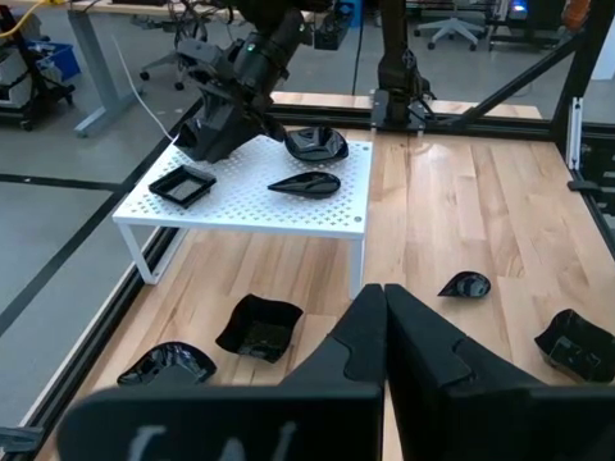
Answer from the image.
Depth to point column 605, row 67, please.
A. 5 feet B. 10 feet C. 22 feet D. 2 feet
B
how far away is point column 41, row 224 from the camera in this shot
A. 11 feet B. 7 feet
B
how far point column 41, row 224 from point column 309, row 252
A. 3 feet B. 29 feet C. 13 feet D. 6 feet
D
